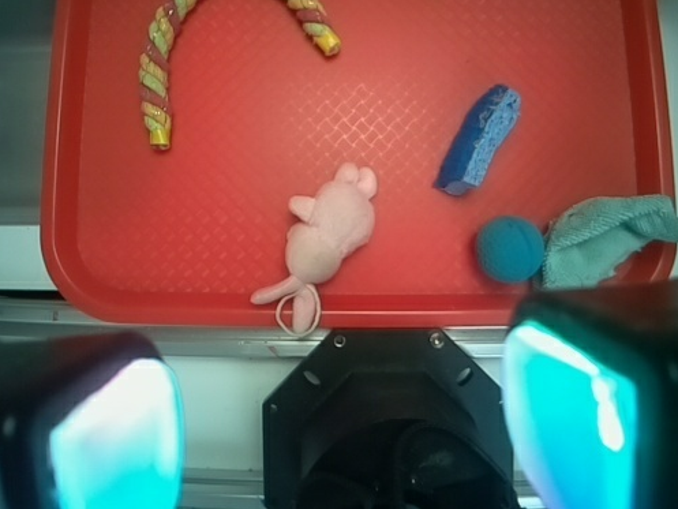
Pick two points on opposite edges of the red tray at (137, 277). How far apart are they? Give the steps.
Real size ≈ 40.9 cm
Edges: (49, 103), (665, 103)
Size in pixels = 665 − 49 = 616 px
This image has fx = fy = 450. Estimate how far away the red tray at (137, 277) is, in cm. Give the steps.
Distance from the camera = focal length × real size ÷ size in pixels = 450 × 40.9 ÷ 616 = 29.9 cm
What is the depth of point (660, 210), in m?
0.27
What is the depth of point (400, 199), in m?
0.29
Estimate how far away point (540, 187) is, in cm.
29.8
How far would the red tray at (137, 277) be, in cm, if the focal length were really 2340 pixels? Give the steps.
Distance from the camera = focal length × real size ÷ size in pixels = 2340 × 40.9 ÷ 616 = 155.4 cm
